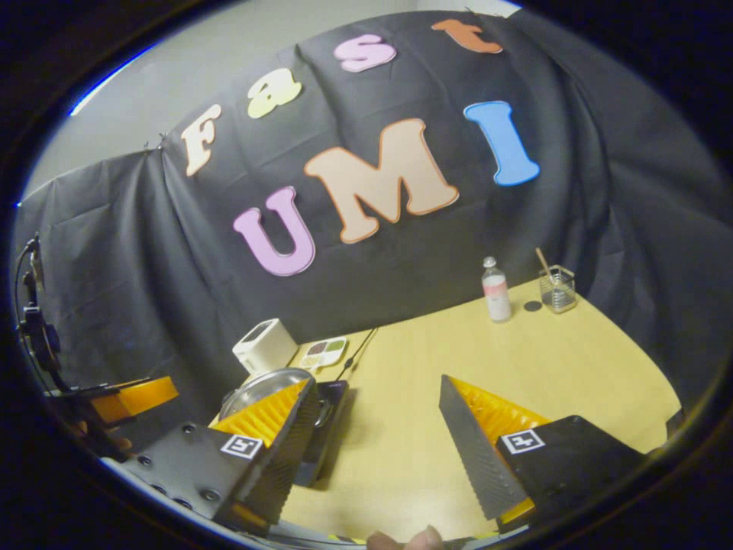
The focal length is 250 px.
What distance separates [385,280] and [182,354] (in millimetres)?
865

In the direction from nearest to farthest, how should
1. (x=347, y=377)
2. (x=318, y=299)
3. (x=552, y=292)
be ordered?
(x=552, y=292) → (x=347, y=377) → (x=318, y=299)

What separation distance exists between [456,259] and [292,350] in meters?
0.69

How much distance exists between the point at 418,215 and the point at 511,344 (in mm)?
470

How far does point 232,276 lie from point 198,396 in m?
0.57

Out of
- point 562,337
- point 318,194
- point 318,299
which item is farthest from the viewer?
point 318,299

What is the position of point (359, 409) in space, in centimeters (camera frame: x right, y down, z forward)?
(-2.0, 34.2, 47.7)

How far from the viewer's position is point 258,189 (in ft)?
2.34

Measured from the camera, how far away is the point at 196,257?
0.80 meters

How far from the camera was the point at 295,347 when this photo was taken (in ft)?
2.88

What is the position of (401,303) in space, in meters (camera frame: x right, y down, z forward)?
(0.115, 0.107, 0.798)

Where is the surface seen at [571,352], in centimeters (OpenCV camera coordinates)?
(42.5, 18.1, 35.2)

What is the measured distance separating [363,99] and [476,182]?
1.467 feet

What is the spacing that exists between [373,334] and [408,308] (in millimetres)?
154

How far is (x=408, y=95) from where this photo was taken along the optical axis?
21.11 inches

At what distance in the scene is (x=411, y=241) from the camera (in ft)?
2.34

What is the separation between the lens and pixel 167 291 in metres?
0.74

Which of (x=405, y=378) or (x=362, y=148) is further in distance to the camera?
(x=362, y=148)

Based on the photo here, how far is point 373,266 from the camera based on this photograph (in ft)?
2.50

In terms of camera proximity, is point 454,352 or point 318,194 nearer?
point 454,352

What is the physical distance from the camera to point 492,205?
62.1 cm

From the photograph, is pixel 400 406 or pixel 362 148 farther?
pixel 362 148

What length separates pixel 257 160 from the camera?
0.68 metres
